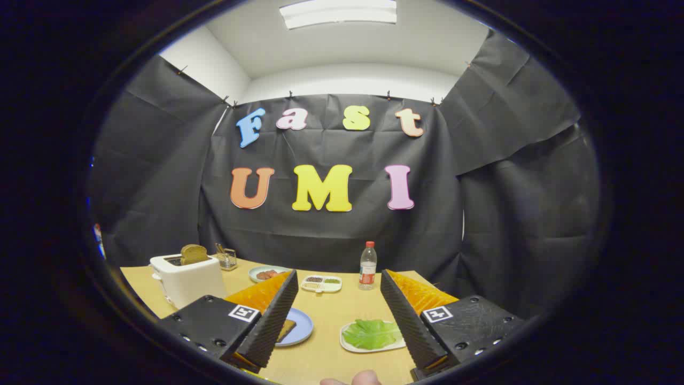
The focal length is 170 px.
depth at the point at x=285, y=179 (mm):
1027
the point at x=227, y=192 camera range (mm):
976
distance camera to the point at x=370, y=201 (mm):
997
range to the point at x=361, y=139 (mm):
1055
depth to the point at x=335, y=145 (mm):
1054
